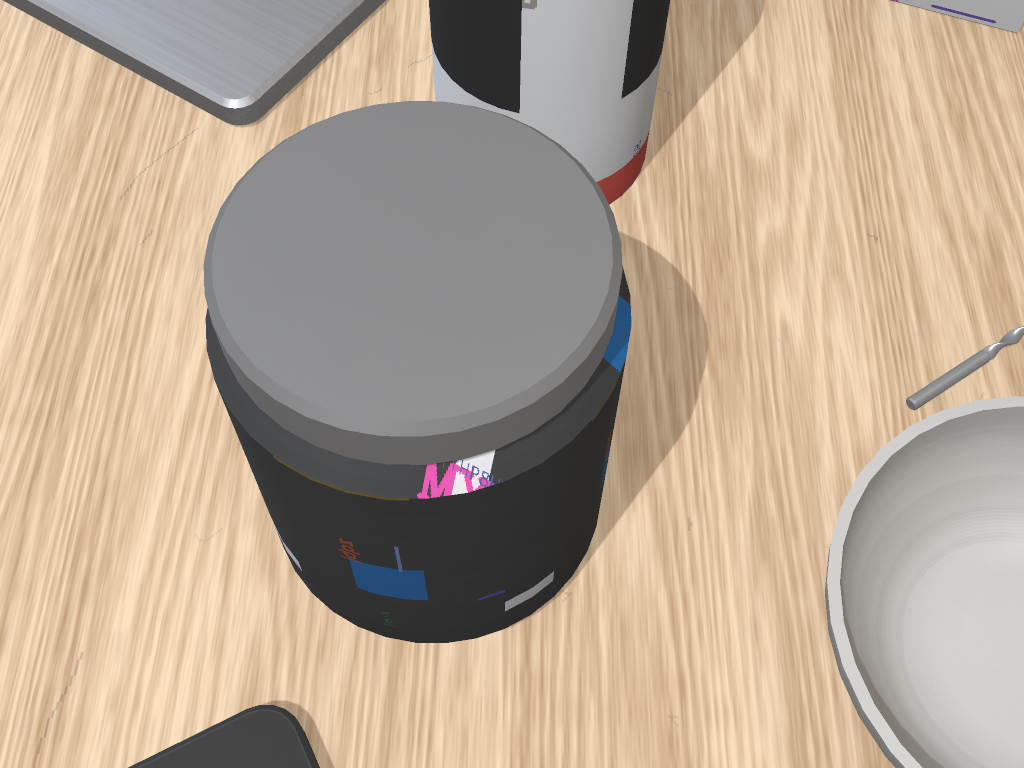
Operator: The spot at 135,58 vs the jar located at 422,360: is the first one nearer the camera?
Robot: no
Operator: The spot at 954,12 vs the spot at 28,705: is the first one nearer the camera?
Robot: no
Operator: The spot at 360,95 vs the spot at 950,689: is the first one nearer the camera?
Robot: no
